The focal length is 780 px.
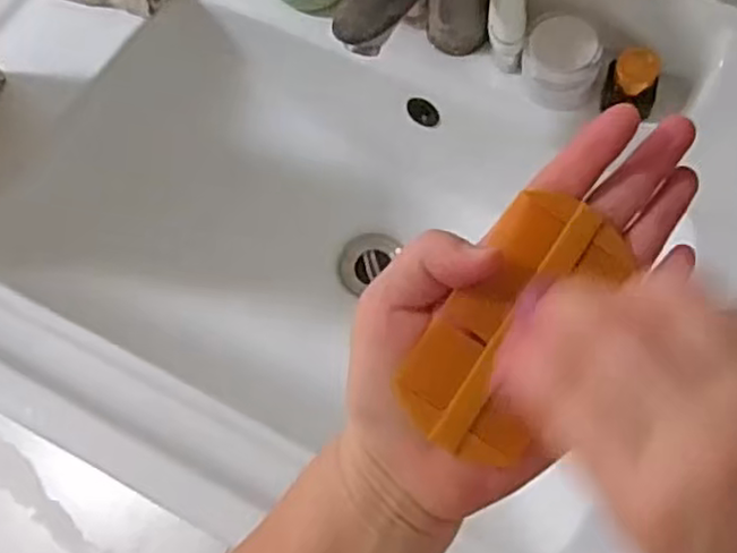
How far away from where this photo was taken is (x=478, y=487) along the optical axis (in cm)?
28.5

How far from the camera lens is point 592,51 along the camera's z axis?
1.813 feet

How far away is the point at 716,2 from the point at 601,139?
12.13 inches

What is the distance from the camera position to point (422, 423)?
27.9cm

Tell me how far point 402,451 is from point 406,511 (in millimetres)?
24

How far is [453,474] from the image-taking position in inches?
11.11

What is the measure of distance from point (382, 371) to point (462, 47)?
38.8 cm

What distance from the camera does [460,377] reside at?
0.922 feet

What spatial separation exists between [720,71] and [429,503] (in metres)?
0.395

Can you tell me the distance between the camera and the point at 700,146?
0.541 metres

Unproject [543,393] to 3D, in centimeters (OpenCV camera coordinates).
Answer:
(5.7, 3.7, 24.1)

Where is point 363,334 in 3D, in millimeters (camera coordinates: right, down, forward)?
(0, 21, 288)

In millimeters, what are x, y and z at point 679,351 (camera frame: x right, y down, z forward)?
(89, 21, 212)

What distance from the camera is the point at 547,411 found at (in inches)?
9.39

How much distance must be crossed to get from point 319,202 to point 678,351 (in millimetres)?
512

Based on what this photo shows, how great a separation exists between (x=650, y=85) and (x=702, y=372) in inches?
15.52

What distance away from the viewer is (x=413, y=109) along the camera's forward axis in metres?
0.627

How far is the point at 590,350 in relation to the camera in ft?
0.750
